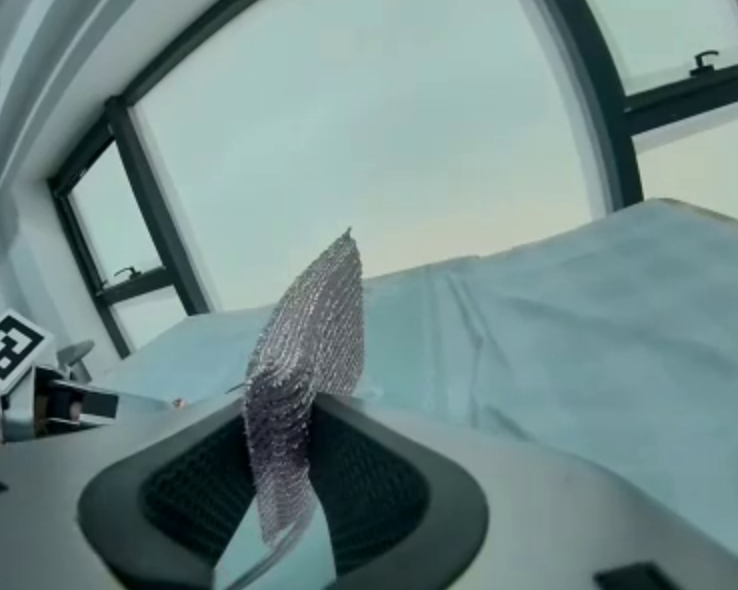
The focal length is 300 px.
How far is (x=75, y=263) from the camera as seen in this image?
1.358 metres

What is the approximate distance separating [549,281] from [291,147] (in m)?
0.884

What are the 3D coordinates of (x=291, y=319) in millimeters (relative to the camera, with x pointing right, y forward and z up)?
(-26, 99, -8)

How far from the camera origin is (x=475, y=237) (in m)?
0.972

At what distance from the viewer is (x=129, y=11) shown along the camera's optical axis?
19.19 inches

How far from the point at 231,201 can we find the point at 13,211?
165.3 centimetres

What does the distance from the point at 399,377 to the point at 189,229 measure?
1.241 metres

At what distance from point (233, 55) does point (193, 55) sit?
20.9 centimetres

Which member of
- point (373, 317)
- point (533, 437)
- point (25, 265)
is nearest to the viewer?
point (533, 437)

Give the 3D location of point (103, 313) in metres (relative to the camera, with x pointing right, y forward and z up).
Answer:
(-1.742, 1.525, -0.185)

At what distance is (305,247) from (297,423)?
1.059 meters

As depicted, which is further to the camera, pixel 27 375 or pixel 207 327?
pixel 207 327

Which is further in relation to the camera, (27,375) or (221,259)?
(221,259)

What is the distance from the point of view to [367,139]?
89.6 centimetres

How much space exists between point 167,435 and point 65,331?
2.184 metres

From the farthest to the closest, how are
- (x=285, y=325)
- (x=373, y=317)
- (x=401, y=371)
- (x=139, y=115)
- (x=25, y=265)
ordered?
(x=25, y=265), (x=139, y=115), (x=373, y=317), (x=401, y=371), (x=285, y=325)

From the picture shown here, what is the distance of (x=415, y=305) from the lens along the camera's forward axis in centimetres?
53.1

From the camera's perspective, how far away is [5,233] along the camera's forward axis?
114.0cm

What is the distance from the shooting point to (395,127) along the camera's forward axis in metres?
0.866

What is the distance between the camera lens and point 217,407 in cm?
8.2

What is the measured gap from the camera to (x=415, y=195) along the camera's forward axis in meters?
0.951

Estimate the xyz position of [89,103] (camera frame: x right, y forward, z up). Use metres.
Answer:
(-1.201, 0.786, 0.843)

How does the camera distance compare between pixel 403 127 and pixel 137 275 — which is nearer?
pixel 403 127
